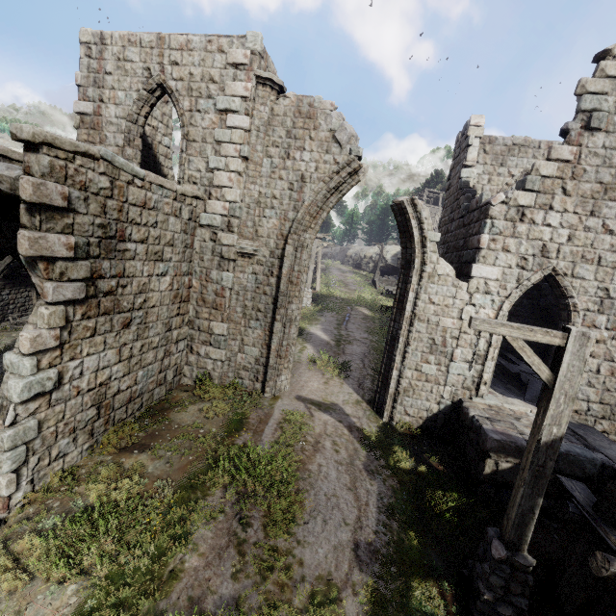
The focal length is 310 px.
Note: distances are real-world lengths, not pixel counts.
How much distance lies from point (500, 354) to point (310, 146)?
463 inches

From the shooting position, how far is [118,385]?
7594mm

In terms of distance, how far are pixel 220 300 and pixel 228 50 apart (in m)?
7.22

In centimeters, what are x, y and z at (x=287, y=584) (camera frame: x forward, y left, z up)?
(496, 33, -446)

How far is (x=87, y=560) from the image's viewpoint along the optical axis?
15.9 ft

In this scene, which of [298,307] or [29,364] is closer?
[29,364]

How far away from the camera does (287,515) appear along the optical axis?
6.01 m

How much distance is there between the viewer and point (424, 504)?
21.3 ft

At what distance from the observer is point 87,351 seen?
6.51 metres

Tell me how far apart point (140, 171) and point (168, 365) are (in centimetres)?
550

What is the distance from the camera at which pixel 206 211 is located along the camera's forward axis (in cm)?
951

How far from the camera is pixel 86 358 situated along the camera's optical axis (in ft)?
21.4

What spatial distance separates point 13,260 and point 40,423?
42.4 feet

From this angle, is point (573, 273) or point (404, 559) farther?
point (573, 273)

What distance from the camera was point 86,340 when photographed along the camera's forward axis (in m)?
6.43

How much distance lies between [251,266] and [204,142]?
12.9 ft

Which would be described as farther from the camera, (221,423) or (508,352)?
(508,352)

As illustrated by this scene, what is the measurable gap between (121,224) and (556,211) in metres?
11.0

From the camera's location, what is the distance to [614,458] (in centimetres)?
694

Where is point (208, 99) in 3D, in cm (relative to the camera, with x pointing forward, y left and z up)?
(916, 296, 619)

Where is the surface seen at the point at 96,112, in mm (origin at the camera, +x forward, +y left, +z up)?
(9898, 6790, 6295)

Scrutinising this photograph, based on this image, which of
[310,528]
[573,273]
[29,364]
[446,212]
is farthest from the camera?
[446,212]

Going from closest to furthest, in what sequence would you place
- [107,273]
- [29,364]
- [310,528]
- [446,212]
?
[29,364] → [310,528] → [107,273] → [446,212]
